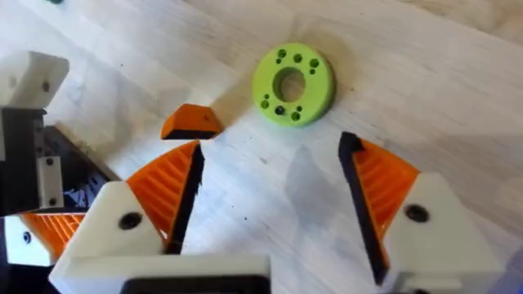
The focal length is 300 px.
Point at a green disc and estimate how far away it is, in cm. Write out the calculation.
Pixel: (292, 56)
Opposite edges: (293, 43), (293, 126)
Size in pixels = 126 - 43 = 83 px
Actual size ≈ 9.0 cm
Depth = focal length × actual size / size in pixels = 300 × 9.0 / 83 = 32.5 cm
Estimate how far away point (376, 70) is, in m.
0.31
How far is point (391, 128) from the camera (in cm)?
29.8
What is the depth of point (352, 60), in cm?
31.8
